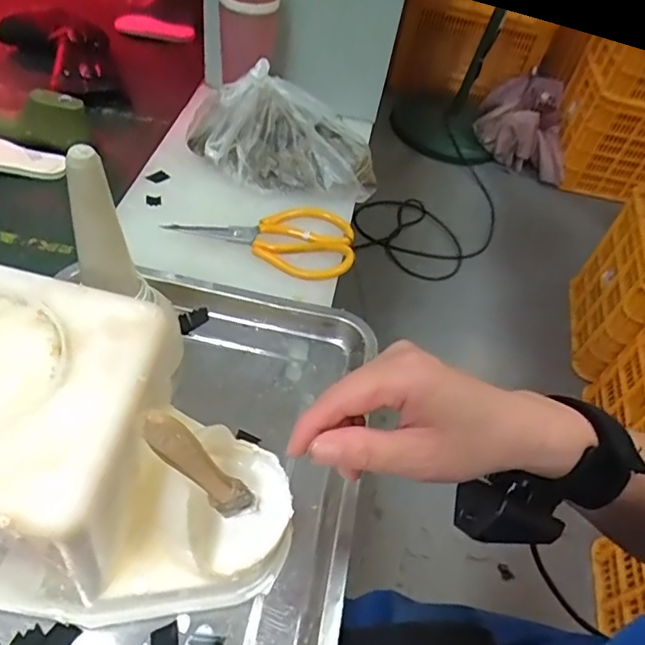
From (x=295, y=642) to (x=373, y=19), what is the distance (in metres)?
0.755

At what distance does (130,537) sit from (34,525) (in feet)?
0.351

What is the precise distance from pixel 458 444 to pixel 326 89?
0.916 m

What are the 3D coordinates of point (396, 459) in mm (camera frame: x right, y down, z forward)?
(34, 63, 261)

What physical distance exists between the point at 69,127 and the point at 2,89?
17.0 centimetres

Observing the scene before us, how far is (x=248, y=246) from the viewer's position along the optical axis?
57.8cm

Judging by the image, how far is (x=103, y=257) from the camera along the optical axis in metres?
0.378

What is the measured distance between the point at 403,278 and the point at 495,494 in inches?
65.45

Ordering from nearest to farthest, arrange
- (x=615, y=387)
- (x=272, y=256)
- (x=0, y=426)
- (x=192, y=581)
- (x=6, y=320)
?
(x=0, y=426)
(x=6, y=320)
(x=192, y=581)
(x=272, y=256)
(x=615, y=387)

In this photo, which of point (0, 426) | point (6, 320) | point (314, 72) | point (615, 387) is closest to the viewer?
point (0, 426)

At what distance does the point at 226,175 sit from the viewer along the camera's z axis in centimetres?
64.2

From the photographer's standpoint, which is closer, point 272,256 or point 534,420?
point 534,420

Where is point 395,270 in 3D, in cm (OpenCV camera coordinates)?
(25.0, -17.8, 193.1)

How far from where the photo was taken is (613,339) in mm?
1597

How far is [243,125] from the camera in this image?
620 mm

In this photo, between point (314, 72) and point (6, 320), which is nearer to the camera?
point (6, 320)

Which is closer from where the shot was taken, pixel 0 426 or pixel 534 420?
pixel 0 426

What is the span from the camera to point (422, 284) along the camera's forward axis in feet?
6.425

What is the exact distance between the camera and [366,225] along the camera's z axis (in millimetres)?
2188

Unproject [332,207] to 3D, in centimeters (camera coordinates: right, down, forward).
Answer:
(1.1, -13.0, 63.8)

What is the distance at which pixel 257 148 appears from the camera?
62.5 cm

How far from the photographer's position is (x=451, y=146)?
2495mm

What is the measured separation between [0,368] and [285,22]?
57.2 cm
